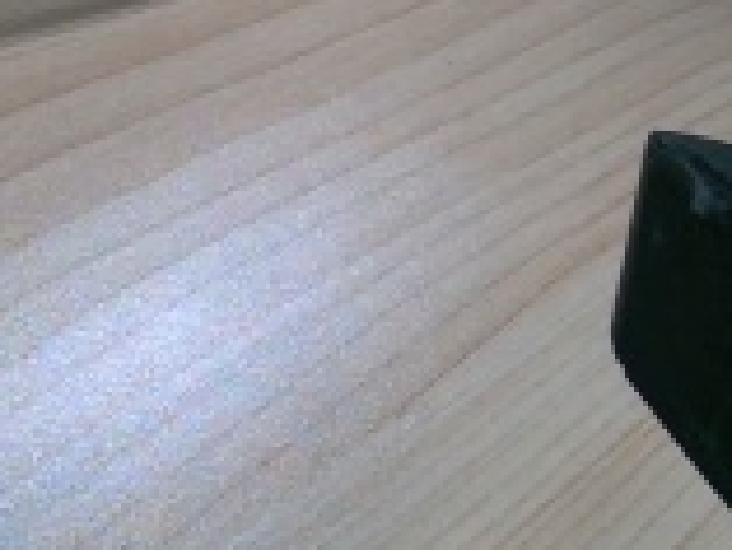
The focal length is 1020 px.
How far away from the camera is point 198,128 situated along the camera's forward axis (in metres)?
0.18

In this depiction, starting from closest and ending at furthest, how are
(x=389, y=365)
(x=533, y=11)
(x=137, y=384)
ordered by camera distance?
(x=137, y=384) < (x=389, y=365) < (x=533, y=11)

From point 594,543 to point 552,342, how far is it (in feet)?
0.11

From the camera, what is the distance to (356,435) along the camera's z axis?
156 millimetres

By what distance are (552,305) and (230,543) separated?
0.08m

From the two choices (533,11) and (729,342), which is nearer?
(729,342)

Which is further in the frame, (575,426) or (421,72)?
(421,72)

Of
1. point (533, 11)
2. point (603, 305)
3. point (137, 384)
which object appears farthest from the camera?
point (533, 11)

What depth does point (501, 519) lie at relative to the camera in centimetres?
15.9

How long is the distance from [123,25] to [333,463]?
90mm

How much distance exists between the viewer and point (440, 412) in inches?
6.50

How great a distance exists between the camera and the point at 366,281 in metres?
0.17

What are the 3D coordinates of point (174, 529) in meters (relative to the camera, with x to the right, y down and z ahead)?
(-0.026, 0.034, 0.136)

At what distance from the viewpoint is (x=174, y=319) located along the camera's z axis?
154 millimetres

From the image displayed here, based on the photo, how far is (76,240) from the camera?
154 millimetres

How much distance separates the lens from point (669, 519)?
172mm

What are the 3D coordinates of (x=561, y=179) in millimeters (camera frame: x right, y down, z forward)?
(37, -19, 208)

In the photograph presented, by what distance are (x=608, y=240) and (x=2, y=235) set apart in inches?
4.49

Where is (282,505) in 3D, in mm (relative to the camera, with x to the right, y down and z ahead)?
(-12, 32, 145)

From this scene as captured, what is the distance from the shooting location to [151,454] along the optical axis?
5.54 inches

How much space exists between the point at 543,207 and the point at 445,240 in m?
0.03

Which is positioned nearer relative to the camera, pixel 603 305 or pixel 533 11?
pixel 603 305
